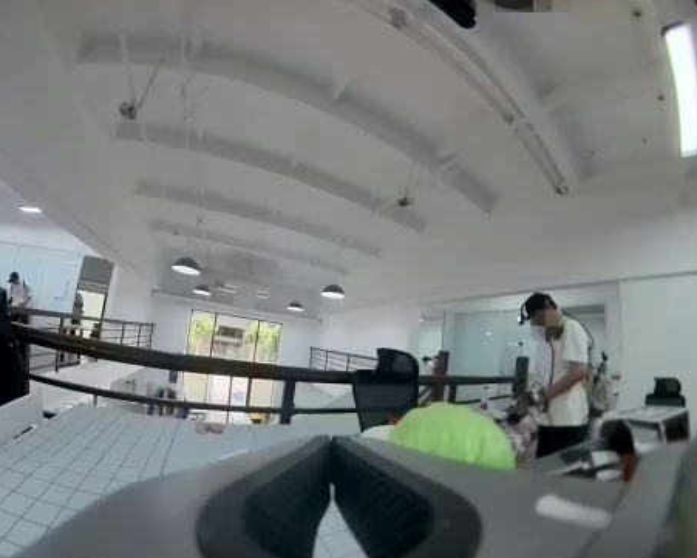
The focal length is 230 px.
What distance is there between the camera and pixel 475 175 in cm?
306.4

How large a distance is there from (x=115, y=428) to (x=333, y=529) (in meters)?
0.758

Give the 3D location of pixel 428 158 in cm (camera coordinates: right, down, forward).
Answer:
(101.4, -153.2, 282.8)

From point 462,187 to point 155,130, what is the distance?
4276 mm

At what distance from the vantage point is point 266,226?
4.693 meters

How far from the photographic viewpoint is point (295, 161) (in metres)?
3.308

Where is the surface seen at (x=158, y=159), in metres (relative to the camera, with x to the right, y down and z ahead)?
(-2.916, -2.044, 2.922)

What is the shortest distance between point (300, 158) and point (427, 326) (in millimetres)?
4534

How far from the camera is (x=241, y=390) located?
501.4 cm

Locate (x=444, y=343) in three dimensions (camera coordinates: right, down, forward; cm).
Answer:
(230.5, 148.1, 524.8)

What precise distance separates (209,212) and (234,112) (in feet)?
7.712

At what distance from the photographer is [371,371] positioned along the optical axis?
3.721ft

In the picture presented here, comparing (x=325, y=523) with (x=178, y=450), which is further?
(x=178, y=450)

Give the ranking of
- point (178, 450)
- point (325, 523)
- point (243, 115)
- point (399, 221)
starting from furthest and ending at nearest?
point (399, 221) > point (243, 115) > point (178, 450) > point (325, 523)

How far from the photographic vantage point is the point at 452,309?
552.2 cm

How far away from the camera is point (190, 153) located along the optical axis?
2942 mm

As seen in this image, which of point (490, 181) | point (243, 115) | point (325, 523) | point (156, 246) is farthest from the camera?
point (156, 246)

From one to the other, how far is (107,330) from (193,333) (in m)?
2.295

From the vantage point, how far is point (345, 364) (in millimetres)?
5355

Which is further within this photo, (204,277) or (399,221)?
(204,277)

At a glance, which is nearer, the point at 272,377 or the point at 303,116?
the point at 272,377

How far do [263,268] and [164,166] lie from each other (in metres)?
3.468

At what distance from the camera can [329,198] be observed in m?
4.072
